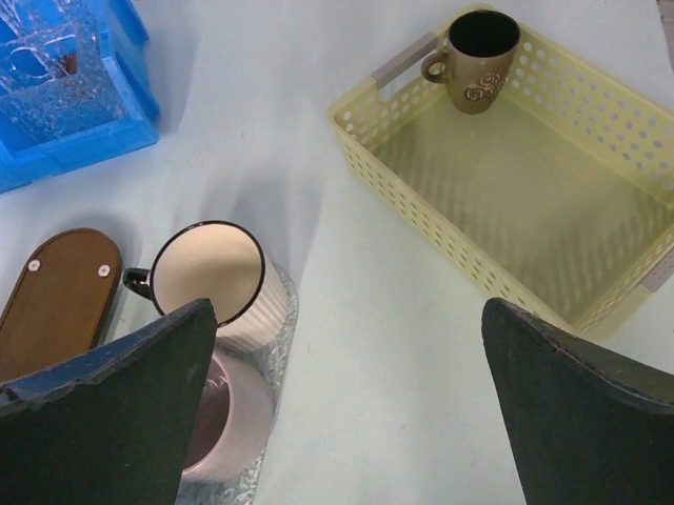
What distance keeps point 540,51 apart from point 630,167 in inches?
5.54

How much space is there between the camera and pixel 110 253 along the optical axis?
445 millimetres

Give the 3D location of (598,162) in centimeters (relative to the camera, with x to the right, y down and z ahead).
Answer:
(26.2, -9.0, 44.5)

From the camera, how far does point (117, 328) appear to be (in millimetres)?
439

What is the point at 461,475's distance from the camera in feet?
1.149

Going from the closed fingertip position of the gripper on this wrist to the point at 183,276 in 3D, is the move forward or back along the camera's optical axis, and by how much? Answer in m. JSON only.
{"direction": "forward", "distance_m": 0.214}

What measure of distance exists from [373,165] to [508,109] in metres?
0.191

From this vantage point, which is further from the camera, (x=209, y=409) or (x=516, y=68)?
(x=516, y=68)

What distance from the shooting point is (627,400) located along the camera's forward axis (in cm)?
7.1

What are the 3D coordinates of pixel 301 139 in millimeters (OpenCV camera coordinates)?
(-39, -126, 506)

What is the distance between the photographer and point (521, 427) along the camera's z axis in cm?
11.4

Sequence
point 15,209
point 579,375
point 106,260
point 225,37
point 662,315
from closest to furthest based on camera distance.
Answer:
point 579,375
point 662,315
point 106,260
point 15,209
point 225,37

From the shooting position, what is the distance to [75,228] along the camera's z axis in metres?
0.461

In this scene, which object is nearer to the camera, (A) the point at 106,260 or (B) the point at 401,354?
(B) the point at 401,354

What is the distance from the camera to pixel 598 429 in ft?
0.259

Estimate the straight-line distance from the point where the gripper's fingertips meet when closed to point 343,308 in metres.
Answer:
0.271

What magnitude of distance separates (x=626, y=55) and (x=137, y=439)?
2.009 feet

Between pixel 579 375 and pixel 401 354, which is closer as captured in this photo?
pixel 579 375

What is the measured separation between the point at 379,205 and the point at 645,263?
0.242 meters

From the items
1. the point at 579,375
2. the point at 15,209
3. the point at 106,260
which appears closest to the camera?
the point at 579,375

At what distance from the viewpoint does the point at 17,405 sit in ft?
0.212

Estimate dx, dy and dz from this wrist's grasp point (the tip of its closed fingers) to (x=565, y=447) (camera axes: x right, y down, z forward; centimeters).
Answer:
(4.4, 2.3, -5.8)

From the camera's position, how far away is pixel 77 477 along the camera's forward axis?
0.075m

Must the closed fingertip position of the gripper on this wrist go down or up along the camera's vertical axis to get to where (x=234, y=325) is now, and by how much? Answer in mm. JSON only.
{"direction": "down", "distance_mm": 35}

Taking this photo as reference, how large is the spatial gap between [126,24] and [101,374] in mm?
597

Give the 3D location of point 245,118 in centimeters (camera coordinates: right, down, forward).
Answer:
(-10.6, -15.6, 52.9)

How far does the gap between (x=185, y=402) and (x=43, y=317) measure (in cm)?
38.2
